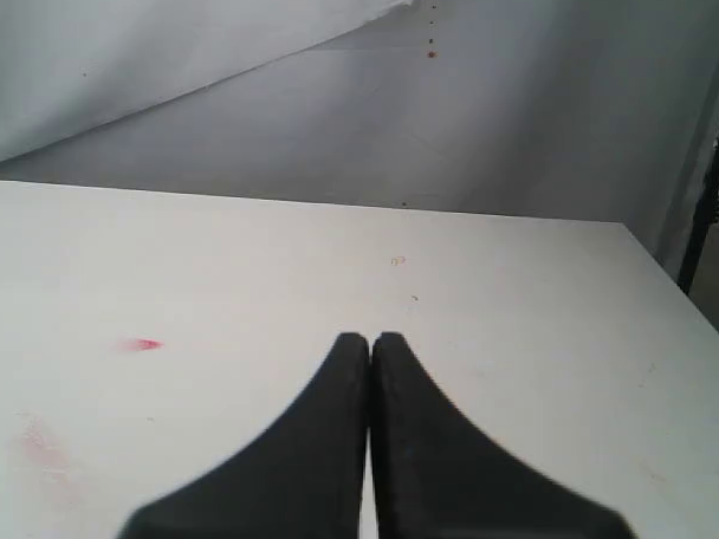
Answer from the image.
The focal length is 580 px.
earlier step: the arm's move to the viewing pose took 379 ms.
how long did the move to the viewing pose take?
379 ms
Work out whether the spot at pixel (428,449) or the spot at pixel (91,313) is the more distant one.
The spot at pixel (91,313)
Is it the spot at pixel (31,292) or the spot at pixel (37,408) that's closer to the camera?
The spot at pixel (37,408)
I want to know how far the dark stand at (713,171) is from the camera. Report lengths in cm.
66.6 centimeters
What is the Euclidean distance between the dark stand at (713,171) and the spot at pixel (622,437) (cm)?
42.3 centimeters
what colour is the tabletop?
white, with a few stains
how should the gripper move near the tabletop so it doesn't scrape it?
come down slowly and stop just before the fingertips press into the surface.
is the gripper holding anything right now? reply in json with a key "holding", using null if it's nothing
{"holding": null}
